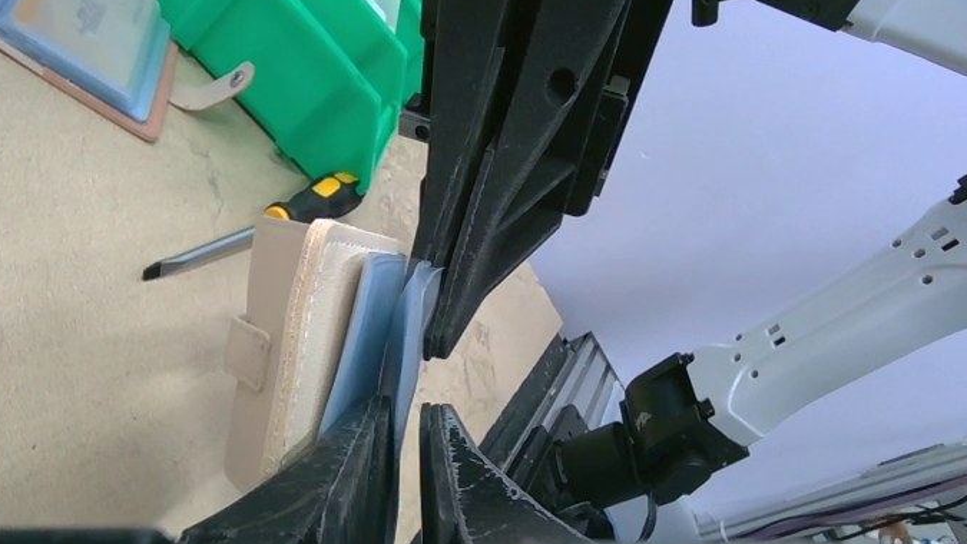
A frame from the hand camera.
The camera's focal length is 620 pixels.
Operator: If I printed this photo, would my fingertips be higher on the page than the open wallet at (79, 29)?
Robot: No.
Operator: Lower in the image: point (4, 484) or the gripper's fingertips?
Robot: Point (4, 484).
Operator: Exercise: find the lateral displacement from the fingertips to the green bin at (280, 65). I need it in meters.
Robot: 0.090 meters to the left.
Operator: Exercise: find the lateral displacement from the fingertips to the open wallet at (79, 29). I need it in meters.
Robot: 0.172 meters to the left.
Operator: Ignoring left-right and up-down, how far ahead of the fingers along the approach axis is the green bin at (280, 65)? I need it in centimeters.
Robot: 29.0 centimeters.
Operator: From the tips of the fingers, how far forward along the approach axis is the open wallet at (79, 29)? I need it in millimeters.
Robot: 231 millimeters.
